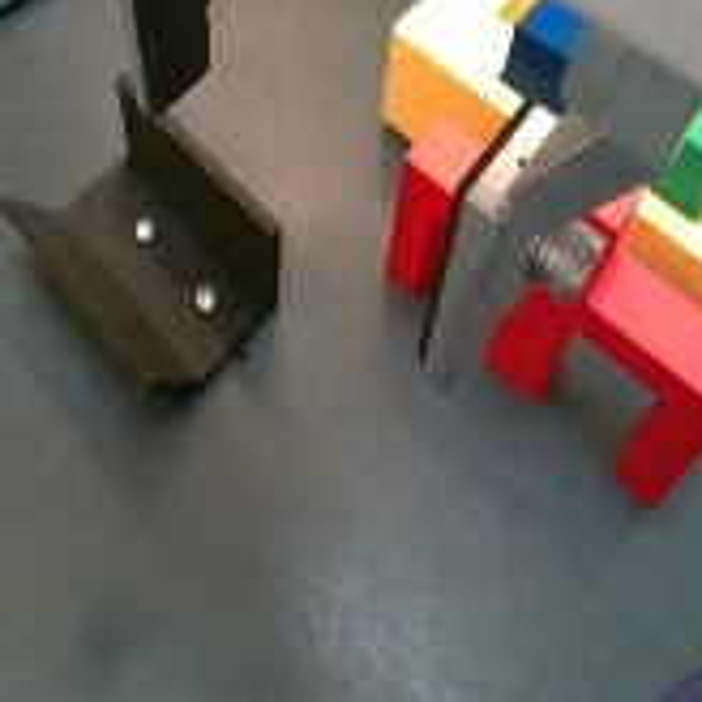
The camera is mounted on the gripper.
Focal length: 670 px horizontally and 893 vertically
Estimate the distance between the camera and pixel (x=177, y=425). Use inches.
12.7 inches
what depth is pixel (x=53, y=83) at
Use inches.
16.2 inches
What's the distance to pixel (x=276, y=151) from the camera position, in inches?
15.9 inches
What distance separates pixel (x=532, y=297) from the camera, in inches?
12.3 inches
